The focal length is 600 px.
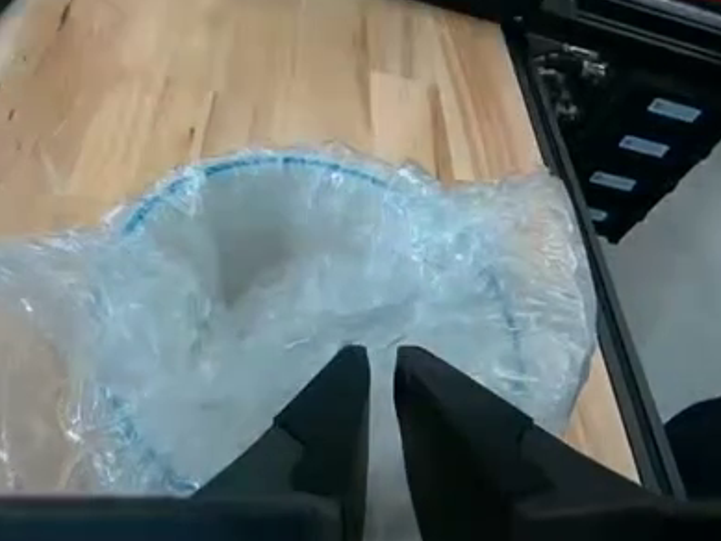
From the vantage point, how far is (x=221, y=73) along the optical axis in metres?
0.335

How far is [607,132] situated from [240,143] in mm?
396

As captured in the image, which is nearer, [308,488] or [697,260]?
[308,488]

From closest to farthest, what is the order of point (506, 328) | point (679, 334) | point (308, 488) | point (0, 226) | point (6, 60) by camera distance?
point (308, 488)
point (506, 328)
point (0, 226)
point (6, 60)
point (679, 334)

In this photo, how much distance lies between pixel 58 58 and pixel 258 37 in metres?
0.119

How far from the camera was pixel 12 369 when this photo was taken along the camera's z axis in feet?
0.649

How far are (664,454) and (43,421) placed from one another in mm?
241

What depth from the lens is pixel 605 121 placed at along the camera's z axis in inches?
22.00

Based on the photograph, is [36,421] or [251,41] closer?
[36,421]

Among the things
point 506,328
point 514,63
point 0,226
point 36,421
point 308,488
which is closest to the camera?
point 308,488

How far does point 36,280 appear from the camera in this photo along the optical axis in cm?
21.9

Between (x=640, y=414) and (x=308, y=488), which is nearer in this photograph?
(x=308, y=488)

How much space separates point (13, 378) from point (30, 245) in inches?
2.28

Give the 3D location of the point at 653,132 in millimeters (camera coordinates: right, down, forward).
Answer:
(269, -127, 567)

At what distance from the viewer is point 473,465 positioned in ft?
0.219

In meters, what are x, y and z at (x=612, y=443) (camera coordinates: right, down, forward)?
(0.107, 0.074, 0.261)

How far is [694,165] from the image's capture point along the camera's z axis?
596 mm

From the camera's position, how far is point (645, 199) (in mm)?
629

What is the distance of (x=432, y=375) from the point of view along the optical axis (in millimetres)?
91

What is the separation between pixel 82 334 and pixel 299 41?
248 millimetres

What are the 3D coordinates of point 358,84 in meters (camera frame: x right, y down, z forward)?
(-0.002, -0.115, 0.371)

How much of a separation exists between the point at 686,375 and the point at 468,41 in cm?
119.1

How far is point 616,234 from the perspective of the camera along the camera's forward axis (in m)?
0.667
